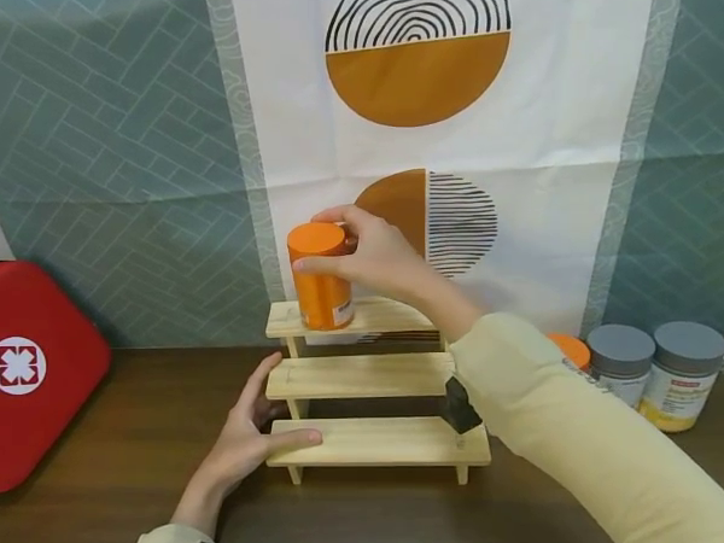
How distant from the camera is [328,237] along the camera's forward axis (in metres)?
0.497

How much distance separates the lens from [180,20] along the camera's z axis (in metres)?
0.450

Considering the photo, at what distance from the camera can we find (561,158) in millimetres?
561

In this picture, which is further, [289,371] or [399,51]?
[289,371]

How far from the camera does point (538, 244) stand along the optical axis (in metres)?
0.613

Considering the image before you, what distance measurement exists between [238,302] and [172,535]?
0.975 feet

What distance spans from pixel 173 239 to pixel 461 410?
13.99 inches

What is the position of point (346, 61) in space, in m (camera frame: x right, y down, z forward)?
(-0.014, -0.198, 0.502)

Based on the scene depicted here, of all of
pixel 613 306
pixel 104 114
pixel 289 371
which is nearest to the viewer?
pixel 104 114

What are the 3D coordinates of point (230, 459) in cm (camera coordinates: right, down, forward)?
(-11.6, 18.6, 48.8)

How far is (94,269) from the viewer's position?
0.626m

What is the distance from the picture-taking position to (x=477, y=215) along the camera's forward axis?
599mm

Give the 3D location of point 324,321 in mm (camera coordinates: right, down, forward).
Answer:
(-35, 52, 532)

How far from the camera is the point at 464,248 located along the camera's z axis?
630 millimetres

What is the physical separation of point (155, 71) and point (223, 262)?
0.224 metres

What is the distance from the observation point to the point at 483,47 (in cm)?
50.7

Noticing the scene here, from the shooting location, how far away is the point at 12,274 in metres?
0.587

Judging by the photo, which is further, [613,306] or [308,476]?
[613,306]

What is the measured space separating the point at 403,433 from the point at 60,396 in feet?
1.246

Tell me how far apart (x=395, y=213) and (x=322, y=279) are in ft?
0.478

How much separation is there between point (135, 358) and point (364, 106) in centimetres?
46.6

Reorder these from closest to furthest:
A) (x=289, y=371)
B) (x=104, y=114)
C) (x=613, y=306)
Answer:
(x=104, y=114)
(x=289, y=371)
(x=613, y=306)

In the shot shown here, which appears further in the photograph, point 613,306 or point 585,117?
point 613,306
